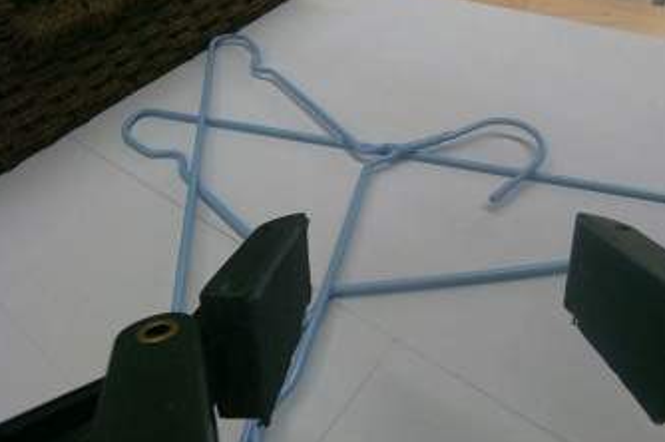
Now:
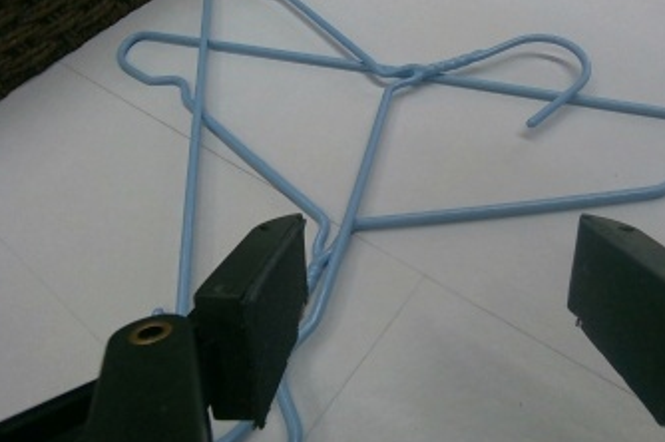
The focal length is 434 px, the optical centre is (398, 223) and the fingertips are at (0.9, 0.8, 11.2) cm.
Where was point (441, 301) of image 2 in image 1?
[409, 364]
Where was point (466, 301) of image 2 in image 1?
[433, 364]
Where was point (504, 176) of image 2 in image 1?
[470, 246]
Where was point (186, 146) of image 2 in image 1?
[180, 216]
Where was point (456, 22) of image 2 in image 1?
[429, 105]
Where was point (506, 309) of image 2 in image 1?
[469, 371]
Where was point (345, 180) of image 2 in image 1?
[325, 249]
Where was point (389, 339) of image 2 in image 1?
[361, 400]
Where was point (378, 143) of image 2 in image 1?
[356, 215]
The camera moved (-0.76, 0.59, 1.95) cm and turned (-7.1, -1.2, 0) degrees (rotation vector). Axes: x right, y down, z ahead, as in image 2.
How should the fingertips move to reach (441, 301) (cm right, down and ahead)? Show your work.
Same point in image 1: (409, 364)
Lens distortion: small
Without the rotation = (409, 364) rotated by (7.1, 1.2, 0) degrees = (418, 307)
Disparity in x = 418 − 441 = -23 px
Pixels from centre = 418 − 398 = 20 px
Depth = (focal length × move right − pixels from centre × move ahead) ÷ disparity = (434 × (-0.76) − 20 × 1.95) ÷ (-23) = (-329.84 − 39) ÷ (-23) = -368.84 ÷ (-23) = 16.0 cm
Right of the camera = (x − centre x) × depth ÷ focal length = (441 − 398) × 16.0 ÷ 434 = 1.6 cm
Down from the camera = (y − centre y) × depth ÷ focal length = (301 − 223) × 16.0 ÷ 434 = 2.9 cm
Offset = (right, down, depth) − fingertips = (1.6, 2.9, 16.0) − (0.9, 0.8, 11.2) = (0.7, 2.1, 4.8) cm
Between the fingers? no
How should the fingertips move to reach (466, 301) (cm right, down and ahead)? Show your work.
Same point in image 1: (433, 364)
Lens distortion: small
Without the rotation = (433, 364) rotated by (7.1, 1.2, 0) degrees = (441, 307)
Disparity in x = 441 − 466 = -25 px
Pixels from centre = 441 − 398 = 43 px
Depth = (focal length × move right − pixels from centre × move ahead) ÷ disparity = (434 × (-0.76) − 43 × 1.95) ÷ (-25) = (-329.84 − 83.85) ÷ (-25) = -413.69 ÷ (-25) = 16.5 cm
Right of the camera = (x − centre x) × depth ÷ focal length = (466 − 398) × 16.5 ÷ 434 = 2.6 cm
Down from the camera = (y − centre y) × depth ÷ focal length = (301 − 223) × 16.5 ÷ 434 = 3.0 cm
Offset = (right, down, depth) − fingertips = (2.6, 3.0, 16.5) − (0.9, 0.8, 11.2) = (1.7, 2.2, 5.3) cm
Between the fingers? no
